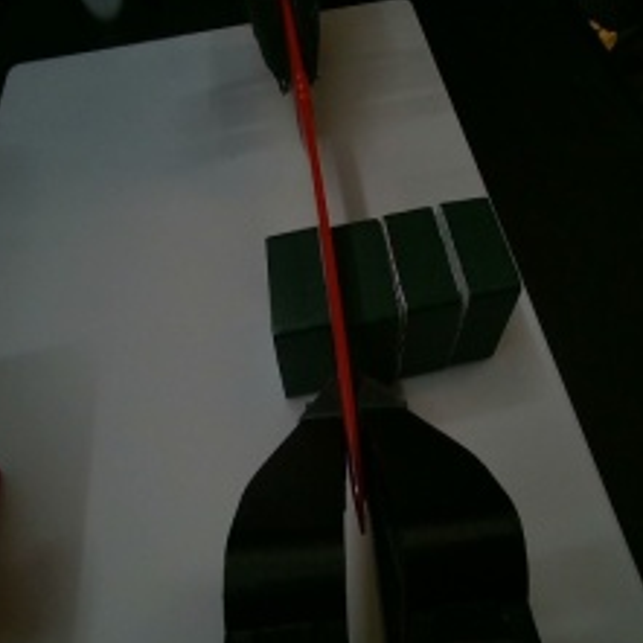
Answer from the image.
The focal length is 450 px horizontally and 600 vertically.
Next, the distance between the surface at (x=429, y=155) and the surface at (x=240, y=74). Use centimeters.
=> 11.4
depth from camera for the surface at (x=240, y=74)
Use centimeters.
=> 25.4
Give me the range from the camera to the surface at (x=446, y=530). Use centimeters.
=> 7.2
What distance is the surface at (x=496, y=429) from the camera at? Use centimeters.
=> 14.9
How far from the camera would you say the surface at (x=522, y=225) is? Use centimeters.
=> 18.8
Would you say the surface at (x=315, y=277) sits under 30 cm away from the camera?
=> yes
